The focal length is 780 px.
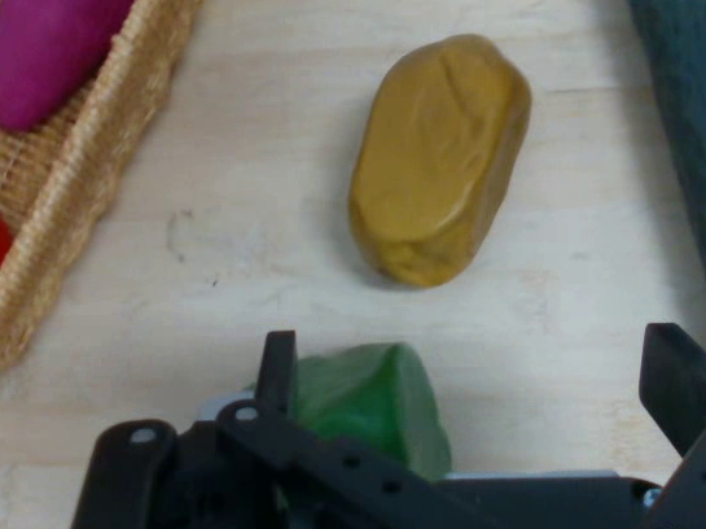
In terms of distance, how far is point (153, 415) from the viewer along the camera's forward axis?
0.31 meters

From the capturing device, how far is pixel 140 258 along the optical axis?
0.33 m

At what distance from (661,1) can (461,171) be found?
0.10 metres

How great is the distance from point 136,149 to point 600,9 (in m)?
0.20

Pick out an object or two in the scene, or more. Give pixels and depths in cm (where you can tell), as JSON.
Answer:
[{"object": "wicker basket", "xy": [93, 160], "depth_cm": 26.6}, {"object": "green pepper", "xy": [365, 406]}]

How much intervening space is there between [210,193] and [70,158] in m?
0.08

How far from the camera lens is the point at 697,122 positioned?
0.906 ft

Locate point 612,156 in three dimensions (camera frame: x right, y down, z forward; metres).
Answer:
(0.102, -0.043, 0.311)

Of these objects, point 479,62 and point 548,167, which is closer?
point 479,62

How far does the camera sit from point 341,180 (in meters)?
0.32

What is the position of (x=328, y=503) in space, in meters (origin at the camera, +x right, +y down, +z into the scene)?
(-0.003, 0.034, 0.110)

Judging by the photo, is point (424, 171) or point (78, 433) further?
point (78, 433)

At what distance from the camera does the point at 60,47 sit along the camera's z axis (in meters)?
0.31

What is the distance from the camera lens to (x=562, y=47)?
32.4cm

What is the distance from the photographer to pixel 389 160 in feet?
0.88

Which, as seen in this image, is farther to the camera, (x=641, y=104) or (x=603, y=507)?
(x=641, y=104)

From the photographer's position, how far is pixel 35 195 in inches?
13.17

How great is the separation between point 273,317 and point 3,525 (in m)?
0.14
